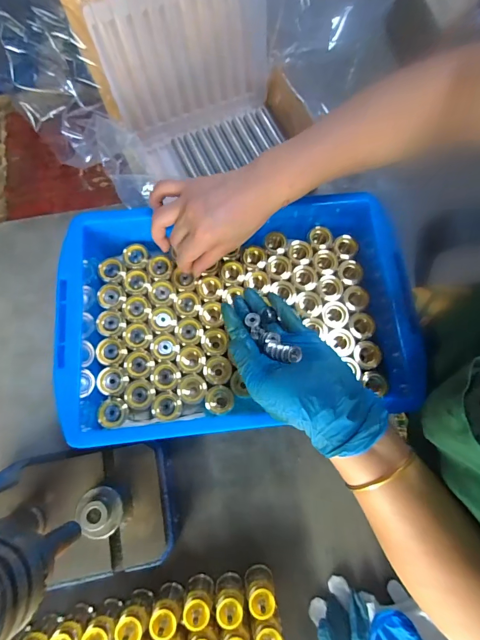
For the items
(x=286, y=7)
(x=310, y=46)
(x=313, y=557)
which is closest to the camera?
(x=313, y=557)

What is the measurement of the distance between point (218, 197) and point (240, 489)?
1.023ft

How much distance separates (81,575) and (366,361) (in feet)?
1.182

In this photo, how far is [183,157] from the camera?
0.513m

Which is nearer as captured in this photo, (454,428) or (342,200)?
(454,428)

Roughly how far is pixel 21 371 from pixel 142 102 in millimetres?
385

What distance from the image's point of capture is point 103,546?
0.351 meters

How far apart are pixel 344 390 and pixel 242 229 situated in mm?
177

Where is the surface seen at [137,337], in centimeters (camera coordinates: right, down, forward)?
(-11.5, 2.0, 39.4)

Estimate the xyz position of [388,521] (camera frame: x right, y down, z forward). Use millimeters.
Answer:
(115, 156, 274)

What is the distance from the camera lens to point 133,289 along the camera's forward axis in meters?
0.403

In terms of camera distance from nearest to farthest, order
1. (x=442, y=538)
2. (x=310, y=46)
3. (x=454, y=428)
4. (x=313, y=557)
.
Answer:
(x=454, y=428) < (x=442, y=538) < (x=313, y=557) < (x=310, y=46)

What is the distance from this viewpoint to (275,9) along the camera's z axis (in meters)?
0.439

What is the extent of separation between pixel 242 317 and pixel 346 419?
139mm

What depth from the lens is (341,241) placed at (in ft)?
1.407

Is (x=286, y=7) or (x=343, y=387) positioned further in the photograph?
(x=286, y=7)

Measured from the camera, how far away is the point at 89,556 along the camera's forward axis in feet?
1.126

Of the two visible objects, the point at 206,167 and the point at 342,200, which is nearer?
the point at 342,200

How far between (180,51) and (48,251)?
0.315 meters

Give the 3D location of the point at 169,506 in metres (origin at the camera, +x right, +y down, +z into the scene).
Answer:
(-0.074, 0.195, 0.368)

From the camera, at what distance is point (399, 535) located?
273mm

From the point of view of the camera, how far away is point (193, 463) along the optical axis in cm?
39.5

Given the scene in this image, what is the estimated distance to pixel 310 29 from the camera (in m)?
0.456
